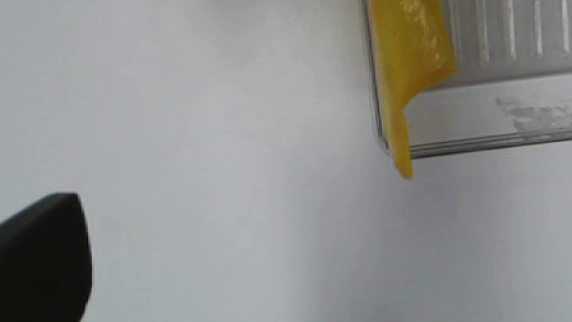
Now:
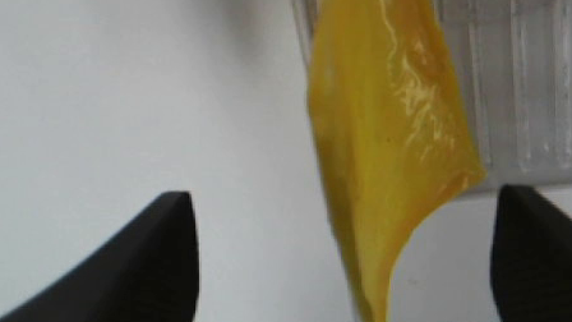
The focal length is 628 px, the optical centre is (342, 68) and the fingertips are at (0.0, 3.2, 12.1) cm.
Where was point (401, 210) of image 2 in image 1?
[405, 79]
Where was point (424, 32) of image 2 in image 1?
out of view
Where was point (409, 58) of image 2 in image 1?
out of view
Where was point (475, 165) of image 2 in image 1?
[451, 60]
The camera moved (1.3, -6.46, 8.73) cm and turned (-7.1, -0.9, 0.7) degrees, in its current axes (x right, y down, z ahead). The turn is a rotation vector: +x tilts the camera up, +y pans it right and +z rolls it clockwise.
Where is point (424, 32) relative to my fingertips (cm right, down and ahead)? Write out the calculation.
In image 1: out of view, so can't triangulate
Estimated depth ≈ 15.9 cm
Right of the camera = (x - centre x) × depth / focal length = (424 - 342) × 15.9 / 628 = 2.1 cm
Down from the camera = (y - centre y) × depth / focal length = (32 - 68) × 15.9 / 628 = -0.9 cm
Offset = (right, down, depth) - fingertips = (2.1, -0.9, 15.9) - (0.0, 3.2, 12.1) = (2.1, -4.1, 3.8) cm
Between the fingers? no
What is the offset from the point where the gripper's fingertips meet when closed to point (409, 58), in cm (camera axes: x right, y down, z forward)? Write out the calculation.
In image 1: out of view, so can't triangulate
Estimated depth ≈ 15.7 cm
Right of the camera = (x - centre x) × depth / focal length = (409 - 342) × 15.7 / 628 = 1.7 cm
Down from the camera = (y - centre y) × depth / focal length = (58 - 68) × 15.7 / 628 = -0.2 cm
Offset = (right, down, depth) - fingertips = (1.7, -0.2, 15.7) - (0.0, 3.2, 12.1) = (1.7, -3.4, 3.6) cm
Between the fingers? no
